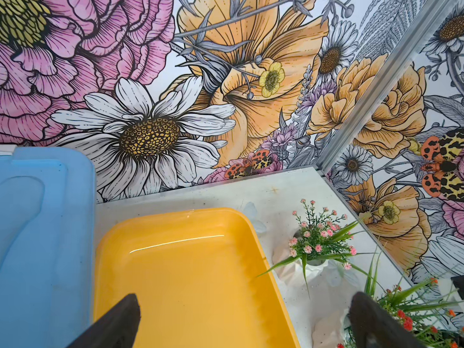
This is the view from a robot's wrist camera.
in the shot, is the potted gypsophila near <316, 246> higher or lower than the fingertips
Higher.
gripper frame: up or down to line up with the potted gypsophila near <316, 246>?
Down.
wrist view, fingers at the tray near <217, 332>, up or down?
Down.
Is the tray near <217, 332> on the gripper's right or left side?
Left.
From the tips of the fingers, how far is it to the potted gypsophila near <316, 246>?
287 mm.
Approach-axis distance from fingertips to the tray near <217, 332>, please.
144 mm.
